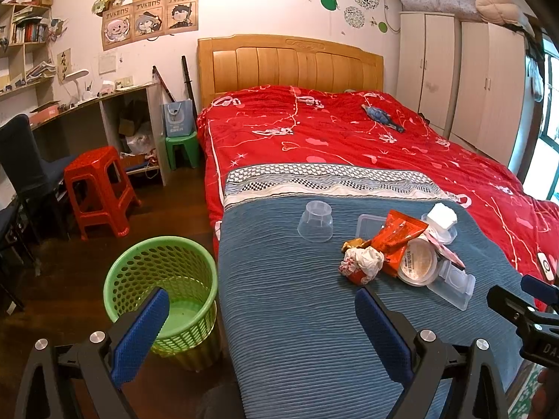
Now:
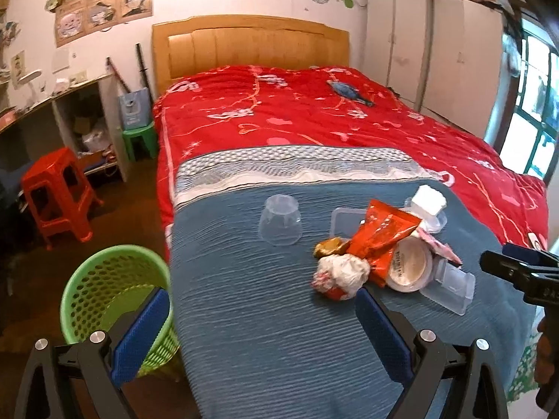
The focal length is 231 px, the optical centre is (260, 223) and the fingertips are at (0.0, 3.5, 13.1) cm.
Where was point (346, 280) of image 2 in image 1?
[365, 263]
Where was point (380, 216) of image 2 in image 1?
[396, 222]
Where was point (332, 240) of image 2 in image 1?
[357, 240]
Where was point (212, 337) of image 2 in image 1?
[255, 306]
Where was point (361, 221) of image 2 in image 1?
[381, 226]
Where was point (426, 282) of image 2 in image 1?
[432, 278]
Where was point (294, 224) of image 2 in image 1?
[327, 226]
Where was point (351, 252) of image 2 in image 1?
[371, 246]
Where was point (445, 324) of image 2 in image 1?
[447, 317]
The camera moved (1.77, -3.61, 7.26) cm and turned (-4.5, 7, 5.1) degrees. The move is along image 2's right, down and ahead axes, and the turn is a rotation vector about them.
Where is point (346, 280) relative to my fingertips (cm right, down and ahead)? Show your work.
In image 1: (365, 263)
Lens distortion: small
With the camera's turn undone = (365, 263) rotated by (4.5, -7, -5.1) degrees = (334, 235)
Parallax in y = 235 - 280 = -45 px
Pixels from centre = 235 - 223 = 12 px
Depth = (focal length · move down - pixels from centre · move ahead) / parallax = (231 · (-3.61) - 12 · 7.26) / (-45) = (-833.91 - 87.12) / (-45) = -921.03 / (-45) = 20.5 cm
Right of the camera ≈ 8.3 cm
Down from the camera ≈ 5.4 cm
From the fingertips = (right, down, depth) - fingertips = (8.3, 5.4, 20.5) - (0.0, 3.5, 13.1) = (8.3, 1.9, 7.4) cm
Between the fingers? no
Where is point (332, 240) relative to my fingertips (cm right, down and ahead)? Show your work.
In image 1: (357, 240)
Lens distortion: small
With the camera's turn undone = (357, 240) rotated by (4.5, -7, -5.1) degrees = (325, 214)
Parallax in y = 214 - 240 = -26 px
Pixels from centre = 214 - 223 = -9 px
Depth = (focal length · move down - pixels from centre · move ahead) / parallax = (231 · (-3.61) - (-9) · 7.26) / (-26) = (-833.91 - (-65.34)) / (-26) = -768.57 / (-26) = 29.6 cm
Right of the camera ≈ 9.7 cm
Down from the camera ≈ 2.2 cm
From the fingertips = (right, down, depth) - fingertips = (9.7, 2.2, 29.6) - (0.0, 3.5, 13.1) = (9.7, -1.3, 16.5) cm
Between the fingers? no
